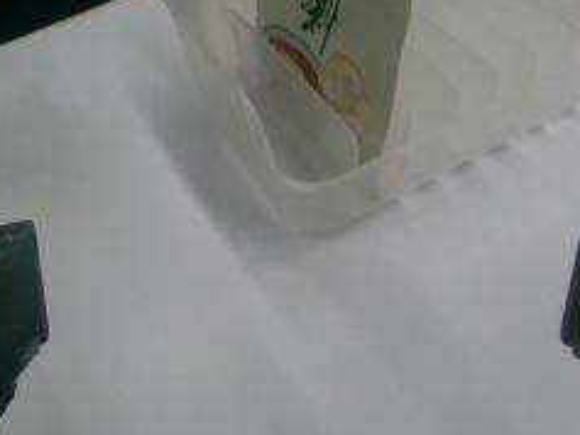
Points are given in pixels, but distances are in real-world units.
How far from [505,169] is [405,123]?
0.07 meters

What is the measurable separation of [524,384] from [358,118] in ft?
0.43

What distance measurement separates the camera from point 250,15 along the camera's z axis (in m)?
0.31

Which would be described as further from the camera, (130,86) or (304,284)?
(130,86)

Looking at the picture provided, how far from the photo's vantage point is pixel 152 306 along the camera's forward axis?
257mm

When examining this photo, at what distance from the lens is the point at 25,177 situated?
0.32 meters

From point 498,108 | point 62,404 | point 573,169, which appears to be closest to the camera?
point 62,404

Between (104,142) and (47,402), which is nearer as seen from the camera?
(47,402)

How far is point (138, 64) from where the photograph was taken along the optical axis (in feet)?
1.22

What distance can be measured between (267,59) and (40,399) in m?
0.20

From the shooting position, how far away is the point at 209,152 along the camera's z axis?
1.037 ft

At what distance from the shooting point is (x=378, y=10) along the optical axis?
207 millimetres

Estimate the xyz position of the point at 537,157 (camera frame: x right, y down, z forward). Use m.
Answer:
(0.133, -0.033, 0.294)

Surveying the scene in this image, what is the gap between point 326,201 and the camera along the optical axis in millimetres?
246

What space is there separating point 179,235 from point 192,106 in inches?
4.04

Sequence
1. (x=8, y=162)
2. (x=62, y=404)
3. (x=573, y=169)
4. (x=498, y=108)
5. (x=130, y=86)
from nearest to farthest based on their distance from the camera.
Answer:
(x=62, y=404) < (x=498, y=108) < (x=573, y=169) < (x=8, y=162) < (x=130, y=86)

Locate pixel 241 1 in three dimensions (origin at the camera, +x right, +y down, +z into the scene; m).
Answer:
(-0.028, -0.124, 0.300)

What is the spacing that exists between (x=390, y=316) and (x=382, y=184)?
0.205ft

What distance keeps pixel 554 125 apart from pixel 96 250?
0.26 m

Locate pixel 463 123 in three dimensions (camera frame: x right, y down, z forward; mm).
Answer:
(83, -45, 259)

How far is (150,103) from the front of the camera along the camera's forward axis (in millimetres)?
347

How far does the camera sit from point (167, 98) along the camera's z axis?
0.35 m

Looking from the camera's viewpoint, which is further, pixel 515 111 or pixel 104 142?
pixel 104 142
